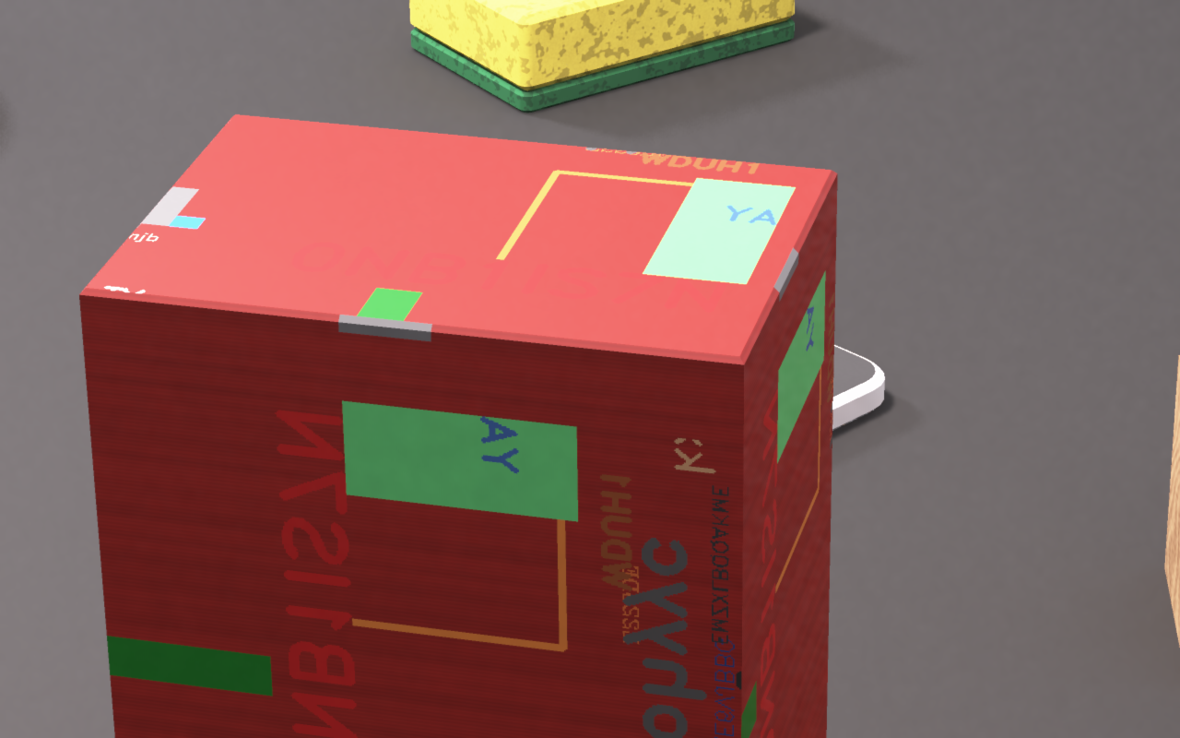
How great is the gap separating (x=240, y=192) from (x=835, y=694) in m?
0.242

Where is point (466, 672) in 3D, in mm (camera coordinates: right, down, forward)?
(-17, 43, 533)

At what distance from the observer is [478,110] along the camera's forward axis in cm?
101.5

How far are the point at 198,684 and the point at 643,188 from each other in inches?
3.79

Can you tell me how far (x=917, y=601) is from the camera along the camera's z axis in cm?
78.2

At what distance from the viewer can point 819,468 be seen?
56.6cm

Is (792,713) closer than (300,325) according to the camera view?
No

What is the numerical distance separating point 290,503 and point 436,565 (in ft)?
0.073

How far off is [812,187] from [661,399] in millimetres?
57

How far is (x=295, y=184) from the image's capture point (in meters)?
0.551

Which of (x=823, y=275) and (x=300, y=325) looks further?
(x=823, y=275)

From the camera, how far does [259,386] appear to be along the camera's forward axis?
520mm

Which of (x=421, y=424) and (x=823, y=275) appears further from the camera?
(x=823, y=275)

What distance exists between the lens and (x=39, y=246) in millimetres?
941

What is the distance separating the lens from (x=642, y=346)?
0.503 metres

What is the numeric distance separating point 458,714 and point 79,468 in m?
0.317

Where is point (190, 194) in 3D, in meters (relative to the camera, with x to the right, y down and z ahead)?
(-0.058, -0.025, 0.549)

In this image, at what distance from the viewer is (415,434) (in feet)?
1.697

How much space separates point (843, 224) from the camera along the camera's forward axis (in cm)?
94.7

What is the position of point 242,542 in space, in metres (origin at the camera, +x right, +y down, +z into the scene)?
(-0.049, 0.024, 0.533)

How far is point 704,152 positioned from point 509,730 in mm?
467
